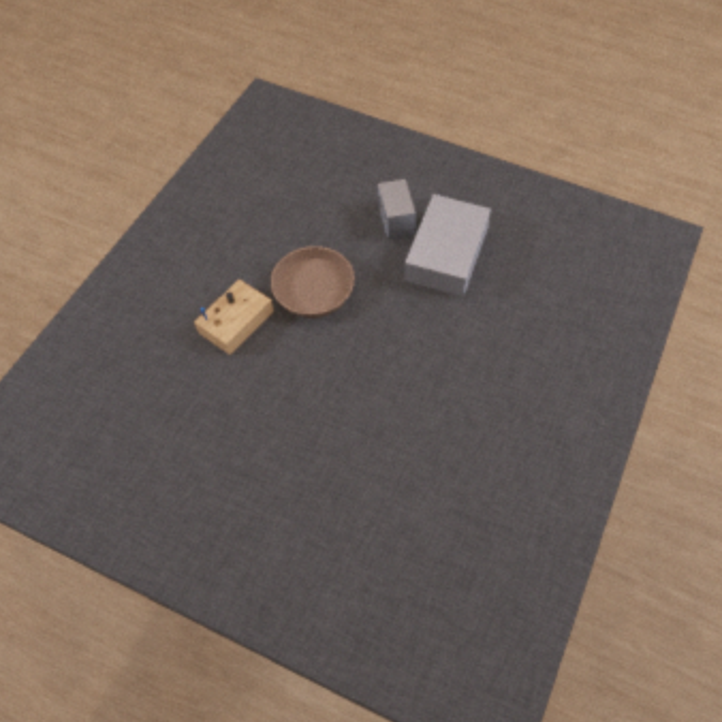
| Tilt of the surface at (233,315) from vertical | 89 deg |
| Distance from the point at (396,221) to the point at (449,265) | 11 centimetres |
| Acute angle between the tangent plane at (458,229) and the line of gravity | 90 deg |
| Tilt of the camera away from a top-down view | 30 deg |
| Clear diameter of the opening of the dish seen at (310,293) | 11 centimetres |
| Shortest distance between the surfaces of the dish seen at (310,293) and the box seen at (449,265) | 7 centimetres |
